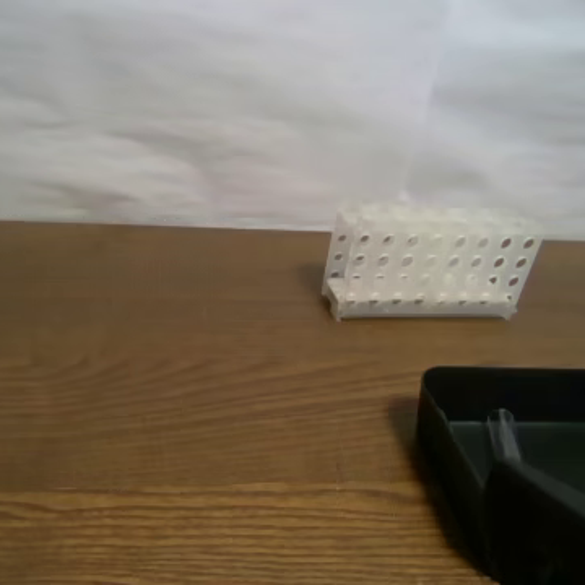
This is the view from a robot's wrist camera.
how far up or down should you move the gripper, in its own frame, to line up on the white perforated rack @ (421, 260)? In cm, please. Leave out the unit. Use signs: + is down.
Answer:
10.4
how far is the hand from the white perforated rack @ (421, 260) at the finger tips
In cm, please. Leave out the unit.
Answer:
40.9
